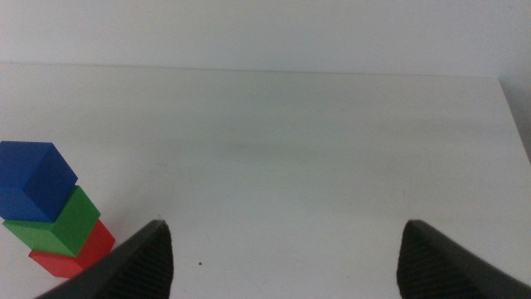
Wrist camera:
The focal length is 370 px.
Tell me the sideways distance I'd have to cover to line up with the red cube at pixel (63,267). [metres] Left 0.205 metres
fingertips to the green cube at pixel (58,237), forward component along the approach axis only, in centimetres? 17.4 centimetres
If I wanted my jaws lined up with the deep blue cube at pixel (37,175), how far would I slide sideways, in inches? Left 7.3 inches
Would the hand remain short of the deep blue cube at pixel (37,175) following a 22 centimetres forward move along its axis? No
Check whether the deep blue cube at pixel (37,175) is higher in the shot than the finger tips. Yes
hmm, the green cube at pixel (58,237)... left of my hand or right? Left
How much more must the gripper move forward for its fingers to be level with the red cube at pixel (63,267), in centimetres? 20.4 centimetres
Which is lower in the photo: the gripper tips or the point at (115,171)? The gripper tips
